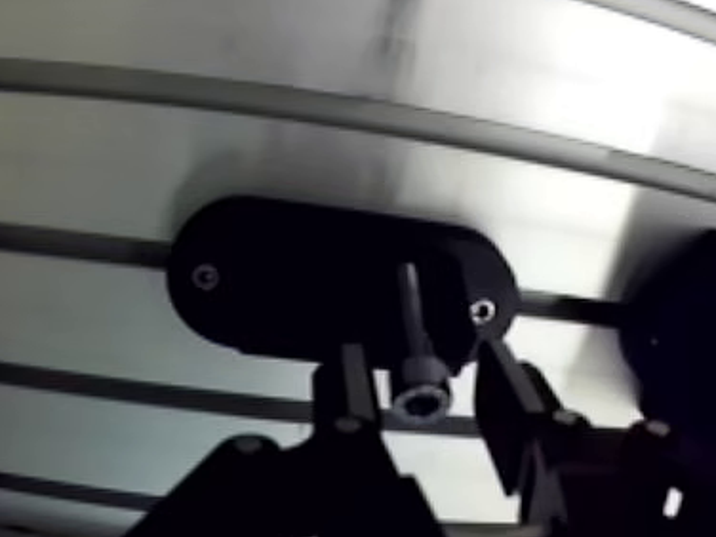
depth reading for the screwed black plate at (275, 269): 204 mm
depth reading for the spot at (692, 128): 210 mm
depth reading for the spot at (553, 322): 234 mm
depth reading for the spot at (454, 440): 251 mm
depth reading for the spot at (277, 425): 241 mm
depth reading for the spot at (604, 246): 225 mm
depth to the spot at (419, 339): 186 mm
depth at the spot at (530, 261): 225 mm
